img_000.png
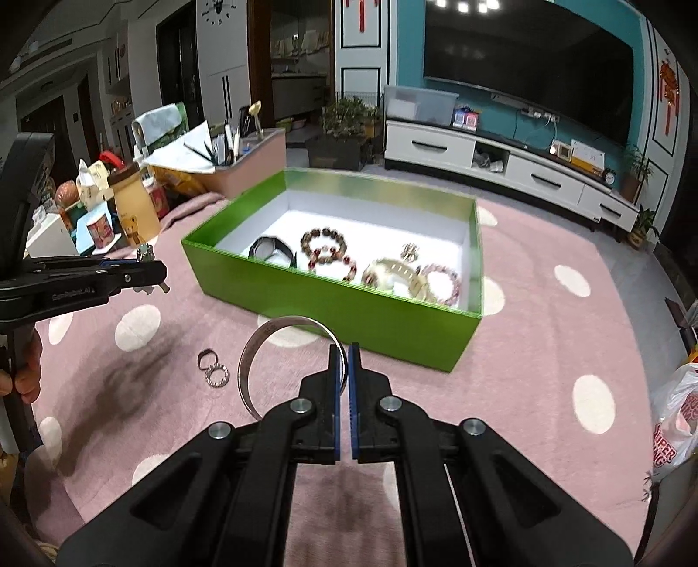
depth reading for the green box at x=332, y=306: 20.5 cm
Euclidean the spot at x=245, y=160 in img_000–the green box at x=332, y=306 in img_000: 40.1 cm
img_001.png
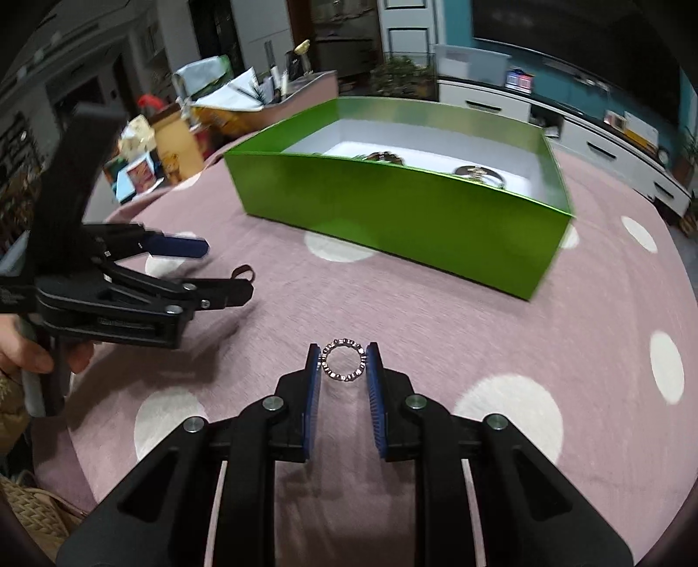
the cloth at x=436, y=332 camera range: 15.6 cm
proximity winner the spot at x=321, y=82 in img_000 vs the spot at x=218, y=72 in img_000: the spot at x=218, y=72 in img_000
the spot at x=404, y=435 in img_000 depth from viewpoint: 6.5 cm
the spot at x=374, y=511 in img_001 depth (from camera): 9.4 cm
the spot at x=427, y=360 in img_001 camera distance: 14.5 cm
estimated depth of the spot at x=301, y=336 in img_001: 16.6 cm
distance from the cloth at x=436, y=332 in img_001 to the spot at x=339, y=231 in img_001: 10.9 cm
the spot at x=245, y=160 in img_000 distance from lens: 45.4 cm
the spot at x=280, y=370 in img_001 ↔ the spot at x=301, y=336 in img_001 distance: 2.5 cm
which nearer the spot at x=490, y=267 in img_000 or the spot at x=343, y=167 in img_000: the spot at x=490, y=267 in img_000
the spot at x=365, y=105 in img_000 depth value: 166.7 cm
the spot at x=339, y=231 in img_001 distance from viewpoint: 21.2 cm
